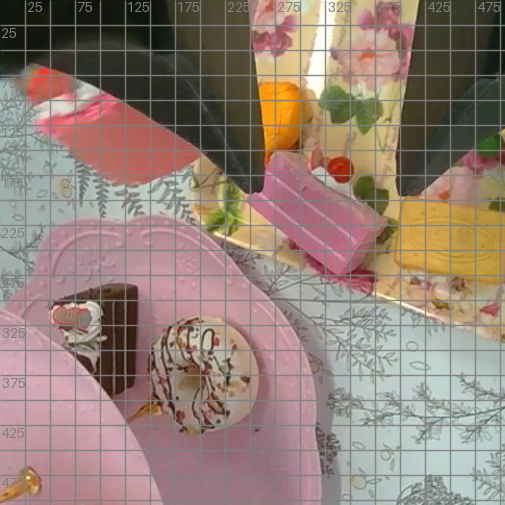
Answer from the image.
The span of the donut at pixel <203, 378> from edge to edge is 6.6 cm.
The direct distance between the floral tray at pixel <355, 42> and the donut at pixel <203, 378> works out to 20.6 cm.
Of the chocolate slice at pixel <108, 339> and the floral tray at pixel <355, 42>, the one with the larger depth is the chocolate slice.
